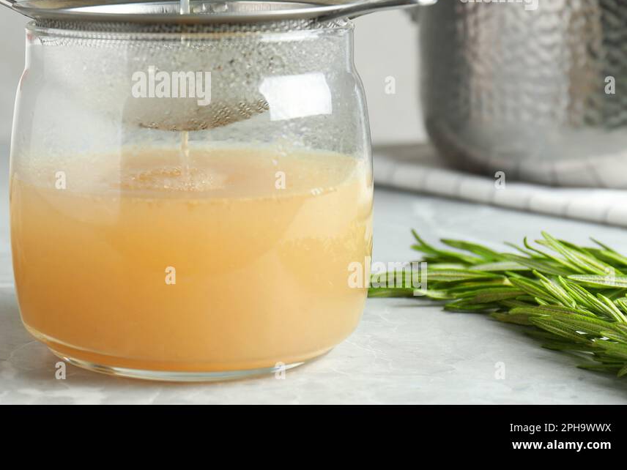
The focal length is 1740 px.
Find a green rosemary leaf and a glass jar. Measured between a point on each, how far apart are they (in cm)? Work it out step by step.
Green rosemary leaf: at (502, 266), depth: about 59.5 cm
Glass jar: at (190, 194), depth: about 50.0 cm
Difference in the image plane: about 11.2 cm
Depth difference = 59.5 - 50.0 = 9.5 cm
Straight-line distance = sqrt(difference in the image plane^2 + depth difference^2) = sqrt(11.2^2 + 9.5^2) = 14.7 cm
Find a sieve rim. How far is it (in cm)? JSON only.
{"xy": [200, 1], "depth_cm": 56.6}
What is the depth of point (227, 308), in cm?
50.0
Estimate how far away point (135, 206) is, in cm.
49.9
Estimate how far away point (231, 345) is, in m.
0.50
